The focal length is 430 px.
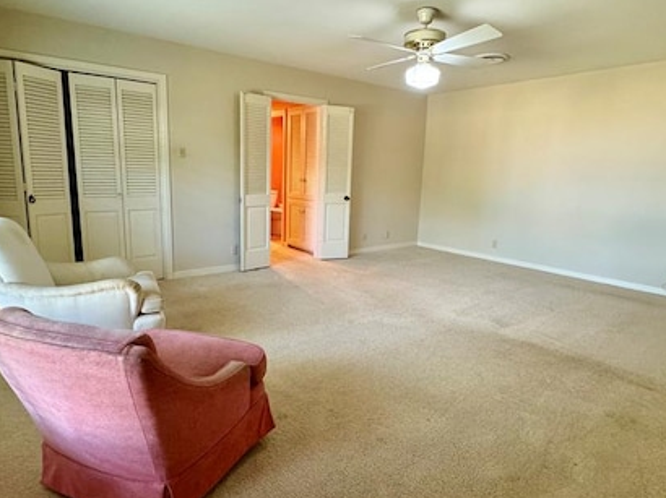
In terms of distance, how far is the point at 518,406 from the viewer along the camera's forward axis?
2.44 meters

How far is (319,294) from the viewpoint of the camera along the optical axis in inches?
171

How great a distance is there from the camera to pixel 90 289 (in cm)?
219

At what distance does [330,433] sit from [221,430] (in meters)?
0.64

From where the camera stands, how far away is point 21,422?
2116mm

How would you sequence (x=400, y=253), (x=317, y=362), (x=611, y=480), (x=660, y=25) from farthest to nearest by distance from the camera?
(x=400, y=253) > (x=660, y=25) > (x=317, y=362) > (x=611, y=480)

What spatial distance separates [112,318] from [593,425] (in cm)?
260

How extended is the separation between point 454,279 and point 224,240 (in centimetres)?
276

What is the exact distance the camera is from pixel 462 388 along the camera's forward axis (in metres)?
2.61

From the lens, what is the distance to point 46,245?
12.5 ft

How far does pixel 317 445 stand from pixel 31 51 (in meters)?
3.96

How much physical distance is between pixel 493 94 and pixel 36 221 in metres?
5.66

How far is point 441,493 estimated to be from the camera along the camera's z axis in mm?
1774

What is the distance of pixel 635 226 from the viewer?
4862mm

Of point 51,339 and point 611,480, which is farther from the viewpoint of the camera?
point 611,480

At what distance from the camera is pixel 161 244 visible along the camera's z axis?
15.0ft

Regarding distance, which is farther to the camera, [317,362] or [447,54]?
[447,54]

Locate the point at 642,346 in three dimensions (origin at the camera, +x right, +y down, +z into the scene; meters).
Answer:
(2.36, 0.74, 3.33)

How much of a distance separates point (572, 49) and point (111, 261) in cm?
455

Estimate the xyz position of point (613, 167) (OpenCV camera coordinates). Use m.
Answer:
(3.20, -0.93, 4.96)

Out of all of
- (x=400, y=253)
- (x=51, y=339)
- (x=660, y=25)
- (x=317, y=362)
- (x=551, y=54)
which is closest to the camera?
(x=51, y=339)

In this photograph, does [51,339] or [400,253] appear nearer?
[51,339]

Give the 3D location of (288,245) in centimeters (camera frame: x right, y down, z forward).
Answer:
(-72, -5, 675)
